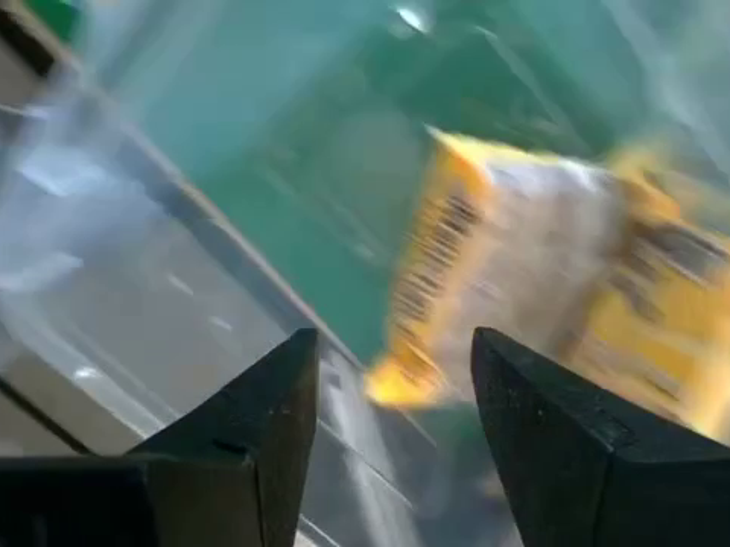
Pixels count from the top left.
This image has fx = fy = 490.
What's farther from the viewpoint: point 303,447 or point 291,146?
point 291,146
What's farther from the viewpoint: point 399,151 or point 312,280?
point 312,280
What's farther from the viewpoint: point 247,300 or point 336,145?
point 247,300
